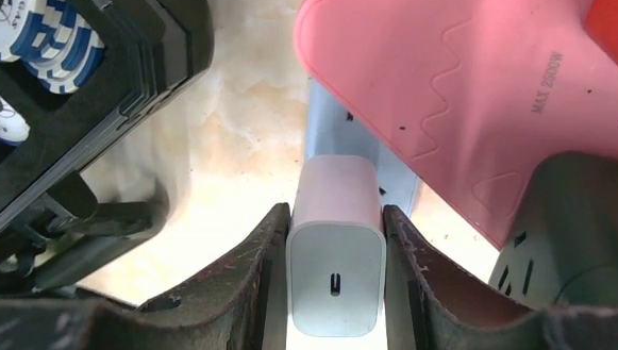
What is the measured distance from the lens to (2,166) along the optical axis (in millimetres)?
188

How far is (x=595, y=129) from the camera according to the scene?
111 mm

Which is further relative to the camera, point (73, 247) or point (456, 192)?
point (73, 247)

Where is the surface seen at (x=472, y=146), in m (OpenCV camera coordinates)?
(0.044, -0.008, 0.119)

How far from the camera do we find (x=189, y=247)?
0.269m

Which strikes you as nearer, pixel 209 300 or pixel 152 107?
pixel 209 300

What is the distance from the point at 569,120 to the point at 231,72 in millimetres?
135

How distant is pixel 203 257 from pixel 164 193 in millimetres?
45

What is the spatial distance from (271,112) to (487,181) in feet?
0.347

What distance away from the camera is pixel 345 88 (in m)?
0.119

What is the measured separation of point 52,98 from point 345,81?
0.112 metres

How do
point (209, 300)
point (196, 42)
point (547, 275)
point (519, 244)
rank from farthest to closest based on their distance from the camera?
point (196, 42), point (519, 244), point (547, 275), point (209, 300)

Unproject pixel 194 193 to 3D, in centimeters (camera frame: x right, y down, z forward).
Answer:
(-5.9, 0.9, 24.5)

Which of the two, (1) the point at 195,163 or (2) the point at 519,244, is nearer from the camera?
(2) the point at 519,244

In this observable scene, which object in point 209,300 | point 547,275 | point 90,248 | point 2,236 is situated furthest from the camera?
point 90,248

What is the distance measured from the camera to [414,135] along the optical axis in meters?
0.120

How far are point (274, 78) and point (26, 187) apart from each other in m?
0.106

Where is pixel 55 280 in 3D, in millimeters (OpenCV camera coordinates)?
(-148, 61, 287)

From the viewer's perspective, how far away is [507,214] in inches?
5.08

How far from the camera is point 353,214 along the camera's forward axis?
0.123m

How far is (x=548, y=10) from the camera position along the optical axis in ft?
0.318

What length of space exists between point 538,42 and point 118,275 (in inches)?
11.24

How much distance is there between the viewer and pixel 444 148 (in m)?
0.121
